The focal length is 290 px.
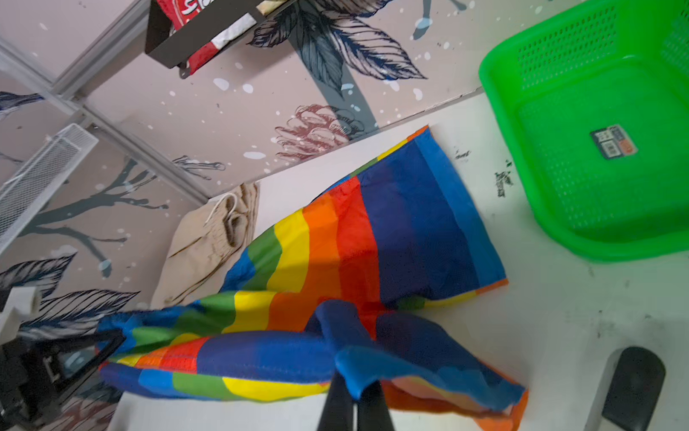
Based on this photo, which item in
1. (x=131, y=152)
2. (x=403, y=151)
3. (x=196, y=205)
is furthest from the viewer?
(x=196, y=205)

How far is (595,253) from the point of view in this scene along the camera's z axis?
0.25m

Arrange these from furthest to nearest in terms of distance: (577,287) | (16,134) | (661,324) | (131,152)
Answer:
(131,152) > (16,134) > (577,287) > (661,324)

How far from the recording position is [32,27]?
0.61m

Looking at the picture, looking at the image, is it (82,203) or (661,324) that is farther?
(82,203)

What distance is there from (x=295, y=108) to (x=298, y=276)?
390mm

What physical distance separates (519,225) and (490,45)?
1.161 ft

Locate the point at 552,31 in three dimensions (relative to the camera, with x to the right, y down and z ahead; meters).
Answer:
(0.323, -0.268, 0.425)

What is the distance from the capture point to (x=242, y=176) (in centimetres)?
90.3

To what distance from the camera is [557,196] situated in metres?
0.38

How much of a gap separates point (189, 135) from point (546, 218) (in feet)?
2.77

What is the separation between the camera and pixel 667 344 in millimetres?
266

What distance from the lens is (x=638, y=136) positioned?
14.27 inches

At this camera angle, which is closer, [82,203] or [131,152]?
[82,203]

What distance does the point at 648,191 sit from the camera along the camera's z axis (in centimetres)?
32.7

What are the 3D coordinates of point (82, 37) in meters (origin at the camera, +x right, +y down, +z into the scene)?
(-0.547, -0.348, 0.611)

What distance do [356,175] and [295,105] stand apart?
0.24 metres

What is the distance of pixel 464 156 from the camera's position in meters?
0.50

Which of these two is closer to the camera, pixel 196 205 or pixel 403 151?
pixel 403 151

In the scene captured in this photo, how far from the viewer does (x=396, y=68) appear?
59.6cm

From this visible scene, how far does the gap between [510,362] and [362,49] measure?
1.831ft

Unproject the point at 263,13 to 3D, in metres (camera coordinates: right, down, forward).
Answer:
(-0.114, -0.267, 0.401)

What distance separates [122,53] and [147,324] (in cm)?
57.2
